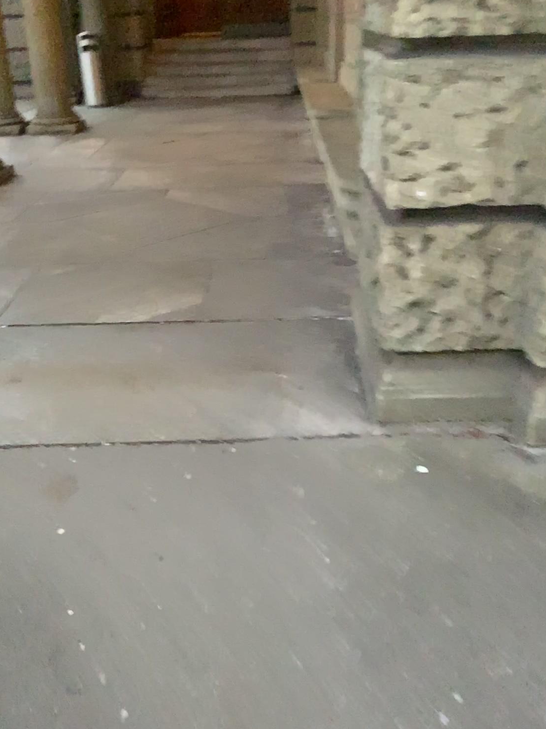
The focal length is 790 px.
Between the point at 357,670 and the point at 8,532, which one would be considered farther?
the point at 8,532

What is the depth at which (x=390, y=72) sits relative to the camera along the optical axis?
7.65ft

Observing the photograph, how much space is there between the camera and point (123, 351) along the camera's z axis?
3.43 metres

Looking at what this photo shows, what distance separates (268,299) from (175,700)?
2.41 meters

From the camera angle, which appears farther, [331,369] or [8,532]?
[331,369]

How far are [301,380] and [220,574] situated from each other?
1143mm

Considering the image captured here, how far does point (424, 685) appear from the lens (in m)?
1.81

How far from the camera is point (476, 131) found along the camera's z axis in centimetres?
238

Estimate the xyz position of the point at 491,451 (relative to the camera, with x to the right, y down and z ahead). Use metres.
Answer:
(0.73, 0.29, 2.65)

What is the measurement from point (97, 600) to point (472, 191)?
1.64 m

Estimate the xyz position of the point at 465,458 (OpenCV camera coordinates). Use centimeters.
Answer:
(63, 31, 262)

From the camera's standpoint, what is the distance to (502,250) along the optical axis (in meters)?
2.55

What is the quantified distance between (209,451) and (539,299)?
1211 millimetres

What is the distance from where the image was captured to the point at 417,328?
2.70m

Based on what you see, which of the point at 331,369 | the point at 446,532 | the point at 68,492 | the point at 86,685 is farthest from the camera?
the point at 331,369

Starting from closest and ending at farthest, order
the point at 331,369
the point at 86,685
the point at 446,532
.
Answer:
the point at 86,685 < the point at 446,532 < the point at 331,369

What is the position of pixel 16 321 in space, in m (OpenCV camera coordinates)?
(-1.23, -0.21, 3.76)

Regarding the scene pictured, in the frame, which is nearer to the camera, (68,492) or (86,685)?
(86,685)

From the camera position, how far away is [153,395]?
3058 millimetres

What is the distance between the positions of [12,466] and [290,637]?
1.19m

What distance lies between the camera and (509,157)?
7.91 ft

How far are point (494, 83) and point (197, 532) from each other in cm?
159

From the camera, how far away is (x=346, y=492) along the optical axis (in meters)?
2.48
